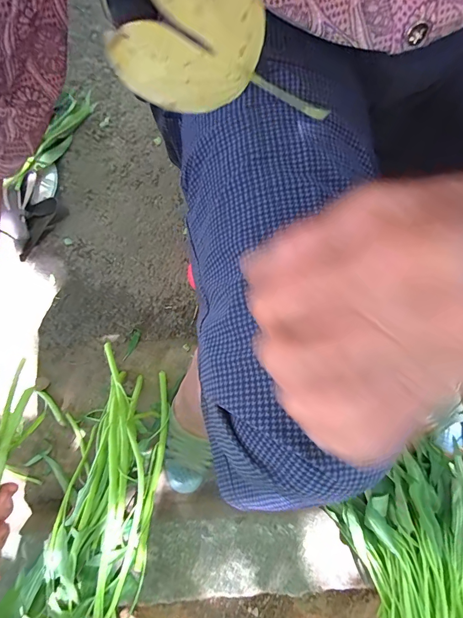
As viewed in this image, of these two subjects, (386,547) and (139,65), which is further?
(386,547)

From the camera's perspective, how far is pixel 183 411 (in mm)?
564

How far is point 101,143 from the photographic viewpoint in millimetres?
717

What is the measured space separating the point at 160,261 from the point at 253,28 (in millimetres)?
489

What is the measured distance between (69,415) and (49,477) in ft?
0.331

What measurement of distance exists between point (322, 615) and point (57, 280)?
2.246 feet

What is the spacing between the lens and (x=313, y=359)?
0.124 m

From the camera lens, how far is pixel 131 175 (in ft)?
2.316

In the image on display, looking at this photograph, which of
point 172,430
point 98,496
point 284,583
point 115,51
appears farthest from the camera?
point 172,430

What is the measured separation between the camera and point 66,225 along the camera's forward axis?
2.220 ft

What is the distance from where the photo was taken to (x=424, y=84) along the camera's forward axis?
283 millimetres

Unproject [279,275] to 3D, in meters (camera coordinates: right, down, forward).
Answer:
(0.018, -0.012, 0.142)

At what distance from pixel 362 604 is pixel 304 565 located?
18.0cm

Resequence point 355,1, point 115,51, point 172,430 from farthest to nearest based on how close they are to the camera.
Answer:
point 172,430, point 355,1, point 115,51

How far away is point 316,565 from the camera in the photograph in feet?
1.427

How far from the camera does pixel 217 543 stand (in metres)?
0.443

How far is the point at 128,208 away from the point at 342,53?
1.648 feet

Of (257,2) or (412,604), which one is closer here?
(257,2)

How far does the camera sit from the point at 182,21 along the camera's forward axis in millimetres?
181

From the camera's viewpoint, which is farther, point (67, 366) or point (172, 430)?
point (67, 366)

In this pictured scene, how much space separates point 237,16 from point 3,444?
0.342 metres

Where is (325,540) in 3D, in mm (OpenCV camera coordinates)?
(117, 291, 443)

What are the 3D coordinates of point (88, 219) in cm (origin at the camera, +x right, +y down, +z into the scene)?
(-26.1, -16.1, 68.0)
